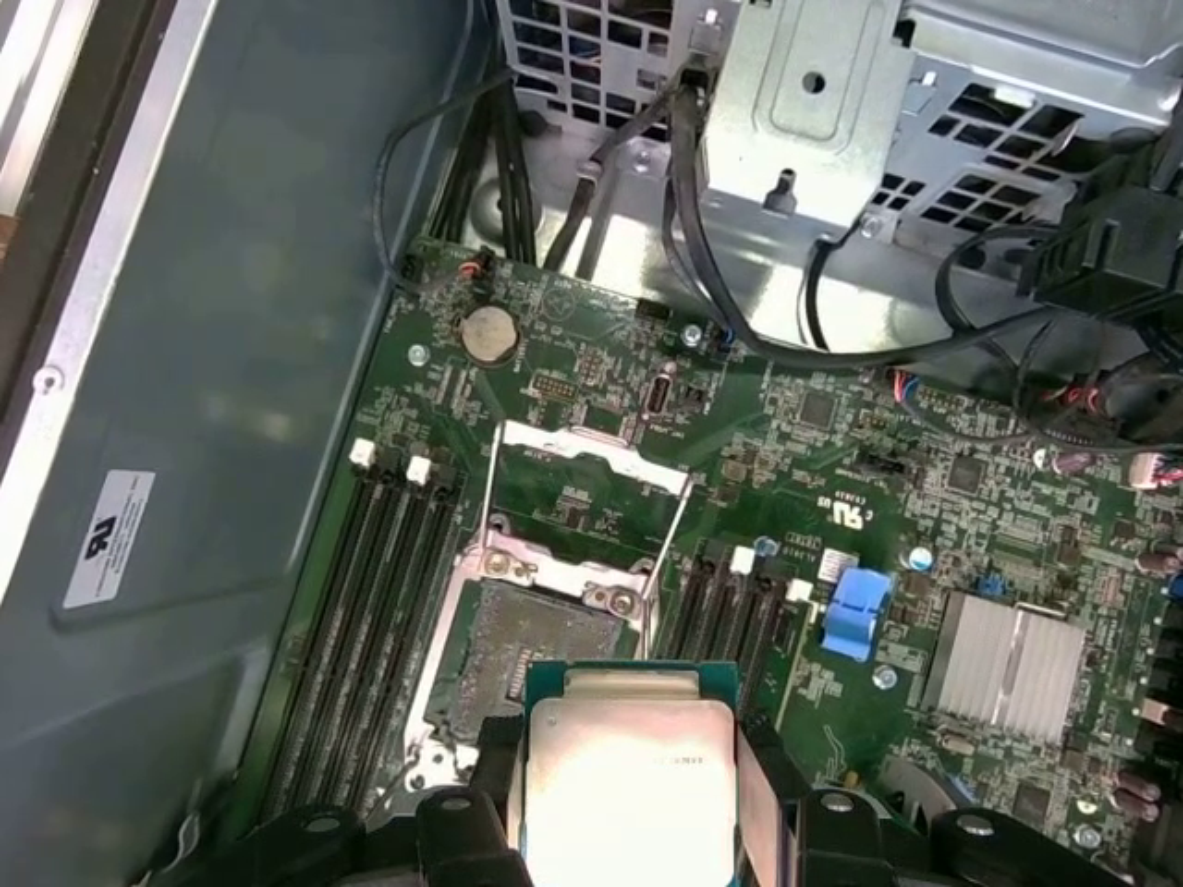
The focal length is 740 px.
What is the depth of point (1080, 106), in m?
0.197
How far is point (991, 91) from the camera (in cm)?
20.1
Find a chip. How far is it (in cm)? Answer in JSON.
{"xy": [819, 407], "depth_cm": 26.8}
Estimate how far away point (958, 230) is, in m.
0.280
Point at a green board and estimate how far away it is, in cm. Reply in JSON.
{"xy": [779, 448], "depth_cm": 26.7}
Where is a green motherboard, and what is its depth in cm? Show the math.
Location: (810, 472)
Endpoints: (315, 532), (1122, 763)
Apparent size = √((1122 - 315)² + (763 - 532)²) = 839 px
True size ≈ 29.9 cm
Depth = focal length × true size / apparent size = 740 × 29.9 / 839 = 26.4 cm
